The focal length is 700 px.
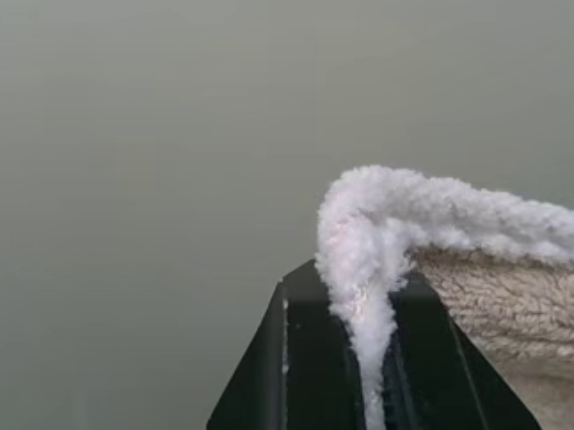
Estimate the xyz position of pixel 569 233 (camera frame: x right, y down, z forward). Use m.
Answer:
(0.039, 0.003, 0.096)

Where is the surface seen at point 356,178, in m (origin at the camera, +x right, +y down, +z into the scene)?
(0.009, -0.005, 0.089)

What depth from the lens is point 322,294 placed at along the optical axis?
79 millimetres

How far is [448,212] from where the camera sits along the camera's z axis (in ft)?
0.298

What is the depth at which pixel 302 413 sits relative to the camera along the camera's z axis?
2.57 inches

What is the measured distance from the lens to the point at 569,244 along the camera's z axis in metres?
0.096

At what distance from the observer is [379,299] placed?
7.8cm

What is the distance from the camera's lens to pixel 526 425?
6.8 centimetres

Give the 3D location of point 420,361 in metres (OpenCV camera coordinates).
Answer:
(0.014, 0.015, 0.072)

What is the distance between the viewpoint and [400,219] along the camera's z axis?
88mm

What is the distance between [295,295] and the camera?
0.259 ft

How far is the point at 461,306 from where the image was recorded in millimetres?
94
